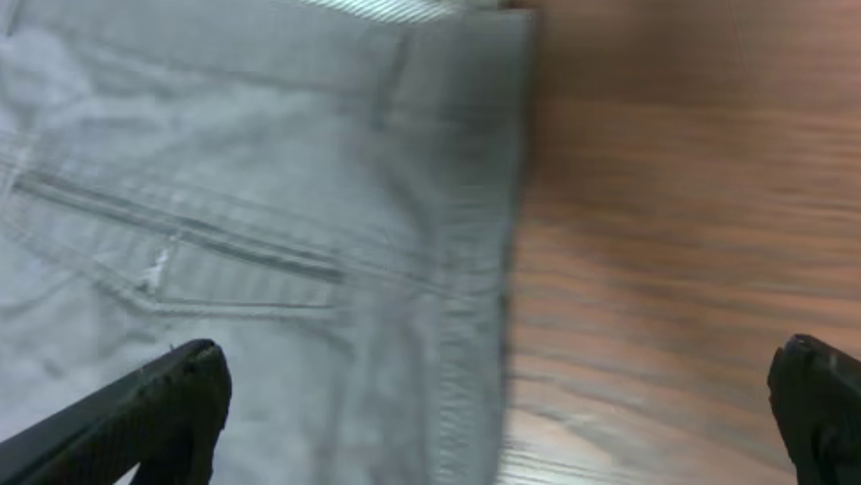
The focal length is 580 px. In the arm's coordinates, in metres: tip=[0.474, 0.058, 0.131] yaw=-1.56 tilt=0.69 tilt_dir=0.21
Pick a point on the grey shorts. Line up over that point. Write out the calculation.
Grey shorts: at (225, 154)
Going straight down, the gripper lands at: (556, 326)
Gap right in the picture ≈ -0.125 m
Gap up in the picture ≈ 0.063 m
Picture right, in the arm's axes = (cos(yaw), sin(yaw)) = (cos(-1.56), sin(-1.56)) = (0.011, -1.000)
Picture up, in the arm's axes = (-sin(yaw), cos(yaw)) = (1.000, 0.011)
Move = gap right × picture right + gap up × picture up = -0.125 × (0.011, -1.000) + 0.063 × (1.000, 0.011) = (0.062, 0.126) m
Goal = tip + move = (0.474, 0.058) + (0.062, 0.126) = (0.536, 0.184) m
Length of the move = √(0.062² + 0.126²) = 0.140 m
Lined up before the move (within 0.02 m)? 0.140 ≥ 0.02, so no
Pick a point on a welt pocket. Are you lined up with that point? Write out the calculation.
Welt pocket: at (182, 263)
Going straight down, the gripper lands at: (556, 326)
Gap right in the picture ≈ -0.134 m
Gap up in the picture ≈ 0.021 m
Picture right, in the arm's axes = (cos(yaw), sin(yaw)) = (cos(-1.56), sin(-1.56)) = (0.011, -1.000)
Picture up, in the arm's axes = (-sin(yaw), cos(yaw)) = (1.000, 0.011)
Move = gap right × picture right + gap up × picture up = -0.134 × (0.011, -1.000) + 0.021 × (1.000, 0.011) = (0.020, 0.134) m
Goal = tip + move = (0.474, 0.058) + (0.020, 0.134) = (0.494, 0.192) m
Length of the move = √(0.020² + 0.134²) = 0.135 m
Lined up (within 0.02 m)? 0.135 ≥ 0.02, so no
